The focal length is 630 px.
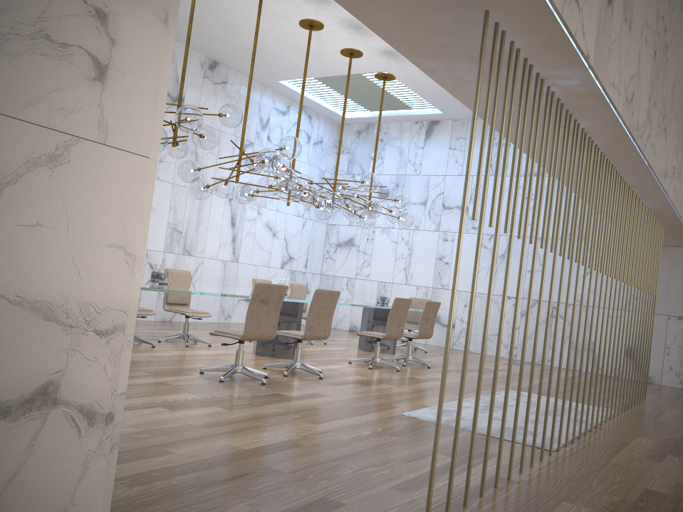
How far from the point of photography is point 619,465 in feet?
15.4

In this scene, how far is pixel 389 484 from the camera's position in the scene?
3.52 metres

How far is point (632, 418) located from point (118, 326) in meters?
7.19

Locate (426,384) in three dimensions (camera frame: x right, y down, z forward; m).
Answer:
(1.03, 1.56, 7.62)

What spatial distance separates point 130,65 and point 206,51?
11280mm

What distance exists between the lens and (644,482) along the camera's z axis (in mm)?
4288

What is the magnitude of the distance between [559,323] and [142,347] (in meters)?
8.14

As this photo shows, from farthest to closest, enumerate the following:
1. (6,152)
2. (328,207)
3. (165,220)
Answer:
(165,220)
(328,207)
(6,152)

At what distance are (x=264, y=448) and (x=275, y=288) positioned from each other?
2.54 m

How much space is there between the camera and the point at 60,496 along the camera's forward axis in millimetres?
1002

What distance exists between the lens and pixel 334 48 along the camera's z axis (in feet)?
34.9

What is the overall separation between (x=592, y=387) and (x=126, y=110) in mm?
9730

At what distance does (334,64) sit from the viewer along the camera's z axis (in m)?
11.4

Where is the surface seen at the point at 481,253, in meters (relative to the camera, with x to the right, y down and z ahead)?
(2.96, -0.04, 13.35)

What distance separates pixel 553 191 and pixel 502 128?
107 centimetres

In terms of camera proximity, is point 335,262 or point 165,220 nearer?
point 165,220

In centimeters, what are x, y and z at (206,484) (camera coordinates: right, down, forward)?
(-67, 114, 314)

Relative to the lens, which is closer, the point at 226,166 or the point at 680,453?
the point at 680,453

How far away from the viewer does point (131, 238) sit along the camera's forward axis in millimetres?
1077

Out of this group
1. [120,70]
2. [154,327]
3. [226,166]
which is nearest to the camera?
[120,70]

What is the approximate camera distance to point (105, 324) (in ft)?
3.44

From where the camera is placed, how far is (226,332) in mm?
6290
